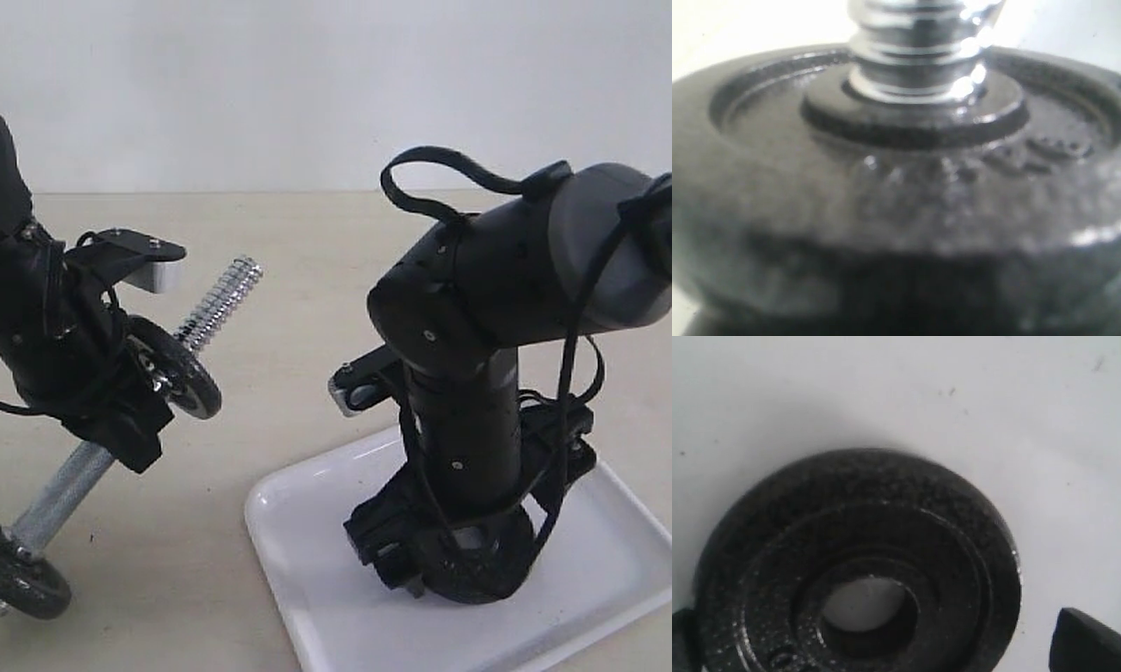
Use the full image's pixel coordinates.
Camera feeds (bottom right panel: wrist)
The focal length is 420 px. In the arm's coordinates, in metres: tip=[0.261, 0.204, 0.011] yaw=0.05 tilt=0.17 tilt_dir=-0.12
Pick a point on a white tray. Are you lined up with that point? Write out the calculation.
White tray: pixel (864, 389)
Where the gripper would land: (871, 608)
Error right in the picture ≈ -0.003 m
Error up in the picture ≈ 0.065 m
Picture right, in the arm's axes = (cos(yaw), sin(yaw)) = (cos(0.05), sin(0.05)) = (0.999, 0.050)
Picture up, in the arm's axes = (-sin(yaw), cos(yaw)) = (-0.050, 0.999)
Move = error right × picture right + error up × picture up = -0.003 × (0.999, 0.050) + 0.065 × (-0.050, 0.999) = (-0.006, 0.065) m
Target = tip + move = (0.261, 0.204) + (-0.006, 0.065) = (0.255, 0.269) m
Distance to move = √((-0.006)² + 0.065²) = 0.065 m
Lined up (within 0.02 m)? 0.065 ≥ 0.02, so no
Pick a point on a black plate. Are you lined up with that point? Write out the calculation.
Black plate: pixel (891, 526)
Where the gripper would land: (871, 608)
Error right in the picture ≈ 0.004 m
Error up in the picture ≈ 0.032 m
Picture right, in the arm's axes = (cos(yaw), sin(yaw)) = (cos(0.05), sin(0.05)) = (0.999, 0.050)
Picture up, in the arm's axes = (-sin(yaw), cos(yaw)) = (-0.050, 0.999)
Move = error right × picture right + error up × picture up = 0.004 × (0.999, 0.050) + 0.032 × (-0.050, 0.999) = (0.002, 0.032) m
Target = tip + move = (0.261, 0.204) + (0.002, 0.032) = (0.263, 0.236) m
Distance to move = √(0.002² + 0.032²) = 0.032 m
Lined up (within 0.02 m)? 0.032 ≥ 0.02, so no
